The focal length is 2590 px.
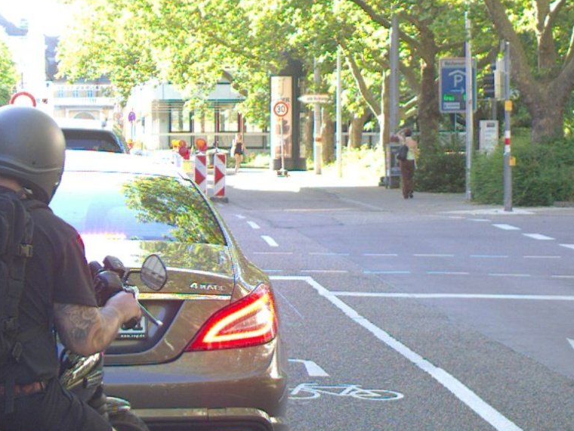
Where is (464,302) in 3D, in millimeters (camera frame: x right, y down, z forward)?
(1624, 794, 23982)

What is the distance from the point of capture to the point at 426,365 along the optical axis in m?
17.2

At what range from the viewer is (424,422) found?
13.8 metres

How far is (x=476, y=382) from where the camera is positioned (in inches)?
632

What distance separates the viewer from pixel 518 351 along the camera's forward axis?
61.1 feet

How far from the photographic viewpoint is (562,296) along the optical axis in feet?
82.6

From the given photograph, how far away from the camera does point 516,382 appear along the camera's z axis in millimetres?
16191

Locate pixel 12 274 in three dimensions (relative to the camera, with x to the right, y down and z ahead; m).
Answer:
(-0.73, 0.15, 6.82)

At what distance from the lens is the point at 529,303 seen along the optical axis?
24.2 meters

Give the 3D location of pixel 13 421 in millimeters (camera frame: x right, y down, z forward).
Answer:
(-724, 541, 6824)

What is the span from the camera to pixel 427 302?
2417 cm

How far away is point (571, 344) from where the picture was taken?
63.7 ft
